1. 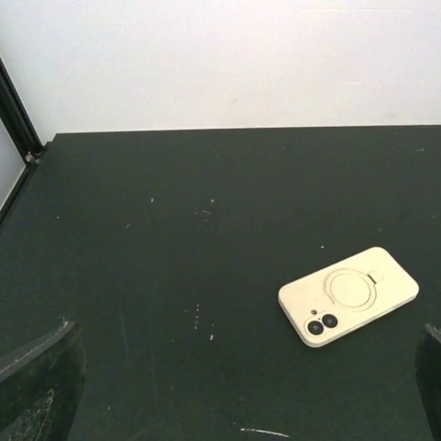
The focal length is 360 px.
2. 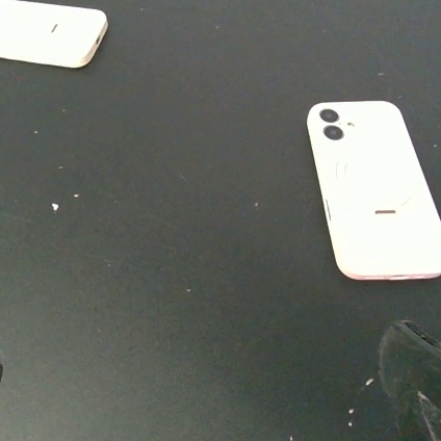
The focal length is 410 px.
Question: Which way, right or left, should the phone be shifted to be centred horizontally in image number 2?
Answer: Left

